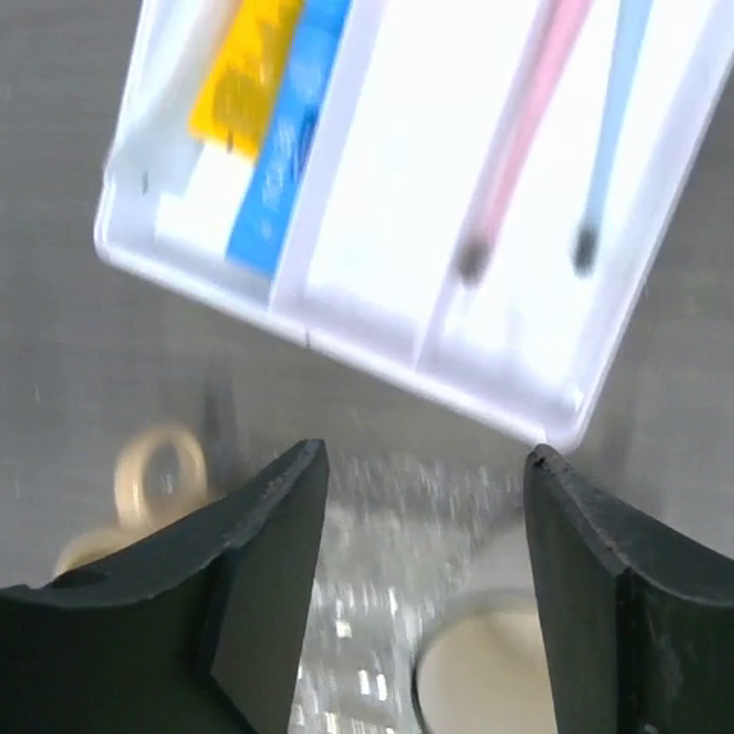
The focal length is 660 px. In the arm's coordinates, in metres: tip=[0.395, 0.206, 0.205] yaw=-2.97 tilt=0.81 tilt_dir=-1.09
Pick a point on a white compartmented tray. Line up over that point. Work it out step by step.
White compartmented tray: pixel (502, 344)
Where the gripper would land: (542, 373)
Error right in the picture ≈ -0.020 m
Error up in the picture ≈ 0.014 m
Picture right, in the arm's axes = (cos(yaw), sin(yaw)) = (cos(-2.97), sin(-2.97)) = (-0.985, -0.171)
Picture up, in the arm's axes = (-sin(yaw), cos(yaw)) = (0.171, -0.985)
Move = error right · picture right + error up · picture up = -0.020 · (-0.985, -0.171) + 0.014 · (0.171, -0.985) = (0.022, -0.010) m
New position = tip + move = (0.395, 0.206) + (0.022, -0.010) = (0.417, 0.196) m
Length of the move = √(0.022² + (-0.010)²) = 0.024 m
Lined up before moving (within 0.02 m)? 0.024 ≥ 0.02, so no
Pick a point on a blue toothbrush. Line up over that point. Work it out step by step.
Blue toothbrush: pixel (624, 80)
Where the gripper would land: (542, 373)
Error right in the picture ≈ 0.036 m
Error up in the picture ≈ 0.133 m
Picture right, in the arm's axes = (cos(yaw), sin(yaw)) = (cos(-2.97), sin(-2.97)) = (-0.985, -0.171)
Picture up, in the arm's axes = (-sin(yaw), cos(yaw)) = (0.171, -0.985)
Move = error right · picture right + error up · picture up = 0.036 · (-0.985, -0.171) + 0.133 · (0.171, -0.985) = (-0.013, -0.137) m
New position = tip + move = (0.395, 0.206) + (-0.013, -0.137) = (0.382, 0.069) m
Length of the move = √((-0.013)² + (-0.137)²) = 0.138 m
Lined up before moving (within 0.02 m)? 0.138 ≥ 0.02, so no
